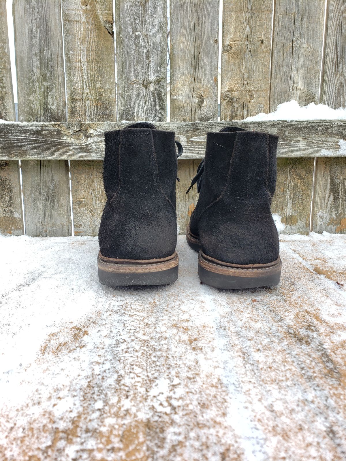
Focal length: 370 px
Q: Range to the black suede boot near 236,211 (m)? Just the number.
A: 0.382
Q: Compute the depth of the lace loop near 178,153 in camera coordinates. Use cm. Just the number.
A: 46.6
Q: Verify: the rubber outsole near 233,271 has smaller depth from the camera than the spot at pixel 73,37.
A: Yes.
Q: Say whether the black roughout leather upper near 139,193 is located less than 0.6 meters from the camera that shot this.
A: Yes.
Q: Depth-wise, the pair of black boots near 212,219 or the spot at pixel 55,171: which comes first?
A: pair of black boots near 212,219
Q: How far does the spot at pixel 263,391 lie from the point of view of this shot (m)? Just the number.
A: 0.251
